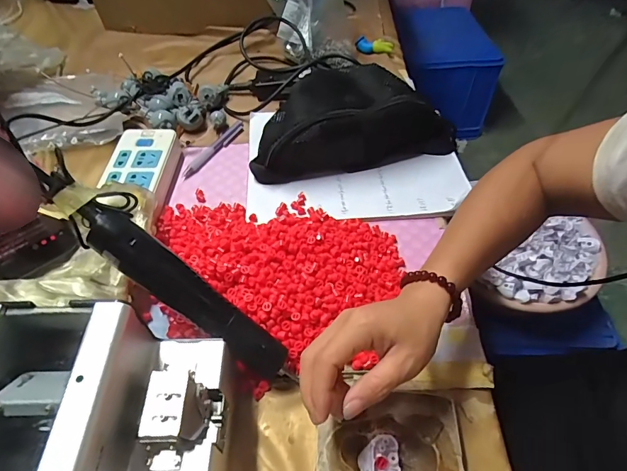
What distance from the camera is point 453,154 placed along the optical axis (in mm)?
599

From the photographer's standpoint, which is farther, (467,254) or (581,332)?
(581,332)

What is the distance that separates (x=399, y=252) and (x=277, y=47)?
0.619m

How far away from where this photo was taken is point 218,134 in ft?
2.182

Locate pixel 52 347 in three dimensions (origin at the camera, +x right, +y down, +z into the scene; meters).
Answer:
(-0.207, 0.089, 0.320)

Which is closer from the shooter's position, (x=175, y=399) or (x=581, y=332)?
(x=175, y=399)

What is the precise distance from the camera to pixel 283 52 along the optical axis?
82.0 cm

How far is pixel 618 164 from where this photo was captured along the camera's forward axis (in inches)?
11.87

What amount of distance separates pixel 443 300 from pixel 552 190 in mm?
170

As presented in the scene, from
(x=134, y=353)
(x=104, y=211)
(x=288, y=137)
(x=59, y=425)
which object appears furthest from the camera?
(x=288, y=137)

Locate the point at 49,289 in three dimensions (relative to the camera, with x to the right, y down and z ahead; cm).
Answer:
(-24.3, 5.0, 37.3)

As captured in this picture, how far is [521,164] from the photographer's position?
1.250 ft

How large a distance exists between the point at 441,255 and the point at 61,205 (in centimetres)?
32.1

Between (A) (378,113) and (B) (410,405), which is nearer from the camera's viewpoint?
(B) (410,405)

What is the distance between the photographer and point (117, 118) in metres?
0.638

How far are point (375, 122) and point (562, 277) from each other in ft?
1.748

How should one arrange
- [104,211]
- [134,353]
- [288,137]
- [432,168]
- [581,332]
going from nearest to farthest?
1. [134,353]
2. [104,211]
3. [288,137]
4. [432,168]
5. [581,332]

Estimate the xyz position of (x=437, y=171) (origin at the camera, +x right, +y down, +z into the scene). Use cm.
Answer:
(17.8, -9.2, 58.1)

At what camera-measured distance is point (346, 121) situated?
1.735 ft

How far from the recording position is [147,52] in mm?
889

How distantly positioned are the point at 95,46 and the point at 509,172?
94.1 cm

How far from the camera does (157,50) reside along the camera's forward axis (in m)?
0.886

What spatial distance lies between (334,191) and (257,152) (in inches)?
5.14
